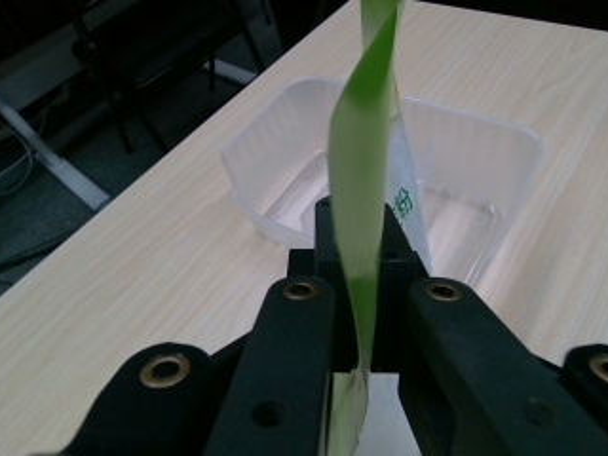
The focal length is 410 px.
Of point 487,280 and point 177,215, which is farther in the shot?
point 177,215

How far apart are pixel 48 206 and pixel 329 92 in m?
1.520

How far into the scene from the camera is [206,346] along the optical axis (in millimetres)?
352

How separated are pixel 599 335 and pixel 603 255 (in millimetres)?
72

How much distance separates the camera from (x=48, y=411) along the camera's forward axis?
13.70 inches

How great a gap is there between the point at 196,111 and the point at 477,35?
139.5 centimetres

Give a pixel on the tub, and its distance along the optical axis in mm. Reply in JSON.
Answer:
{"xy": [285, 156], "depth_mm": 432}

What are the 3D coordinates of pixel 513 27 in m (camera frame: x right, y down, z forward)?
(0.282, -0.269, 0.539)

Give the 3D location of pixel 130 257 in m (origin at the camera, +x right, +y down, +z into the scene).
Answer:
(-0.178, 0.030, 0.431)

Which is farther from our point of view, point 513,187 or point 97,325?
point 97,325

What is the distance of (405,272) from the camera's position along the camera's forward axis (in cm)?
8.4

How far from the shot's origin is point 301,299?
0.076 metres

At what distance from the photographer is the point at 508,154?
324mm

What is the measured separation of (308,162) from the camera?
453mm

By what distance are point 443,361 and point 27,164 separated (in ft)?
6.790

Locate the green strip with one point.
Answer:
(360, 181)

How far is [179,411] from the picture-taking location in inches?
2.13

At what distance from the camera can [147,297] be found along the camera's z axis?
397mm

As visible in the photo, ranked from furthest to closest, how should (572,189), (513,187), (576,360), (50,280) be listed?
1. (50,280)
2. (572,189)
3. (513,187)
4. (576,360)
